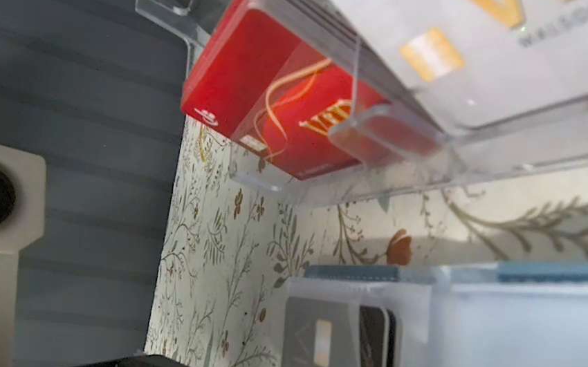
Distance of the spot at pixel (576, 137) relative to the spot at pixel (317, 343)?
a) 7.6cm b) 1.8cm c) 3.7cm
a)

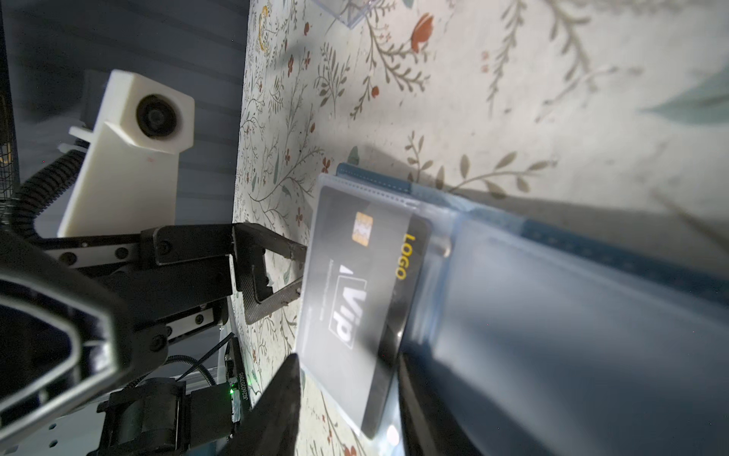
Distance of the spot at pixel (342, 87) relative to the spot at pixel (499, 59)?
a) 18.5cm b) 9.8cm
b)

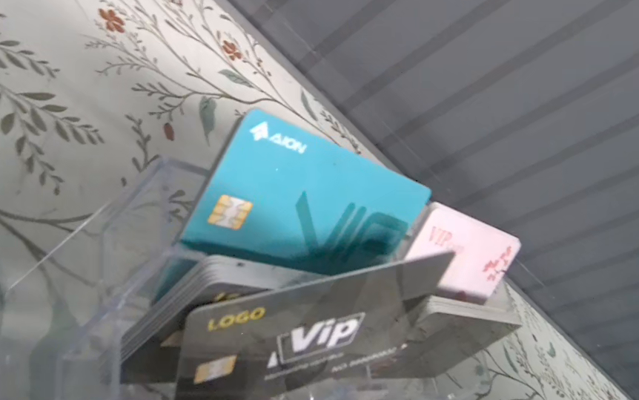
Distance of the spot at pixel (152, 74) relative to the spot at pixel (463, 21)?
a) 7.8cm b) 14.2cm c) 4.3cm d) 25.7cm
d)

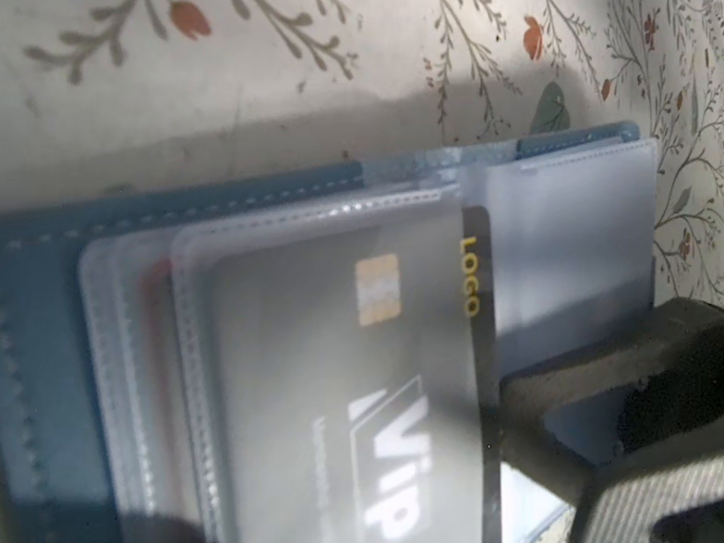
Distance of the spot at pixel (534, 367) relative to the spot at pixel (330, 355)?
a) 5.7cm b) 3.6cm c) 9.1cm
a)

